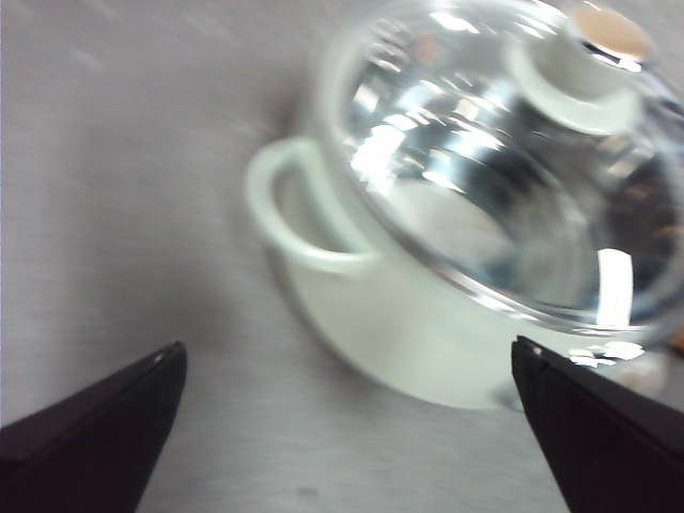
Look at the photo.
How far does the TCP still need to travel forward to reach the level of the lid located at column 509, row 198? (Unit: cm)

26.6 cm

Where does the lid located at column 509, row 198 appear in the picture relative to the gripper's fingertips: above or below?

above

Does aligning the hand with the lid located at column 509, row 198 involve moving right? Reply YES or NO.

YES

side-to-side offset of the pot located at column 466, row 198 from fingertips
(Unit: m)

0.097 m right

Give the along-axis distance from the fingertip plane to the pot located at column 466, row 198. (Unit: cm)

28.2 cm

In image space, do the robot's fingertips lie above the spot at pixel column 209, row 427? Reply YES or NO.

YES

